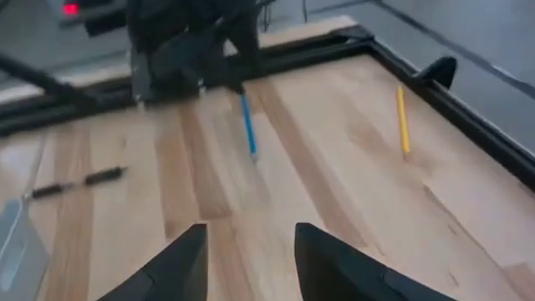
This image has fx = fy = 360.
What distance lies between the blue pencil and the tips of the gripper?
43.0 centimeters
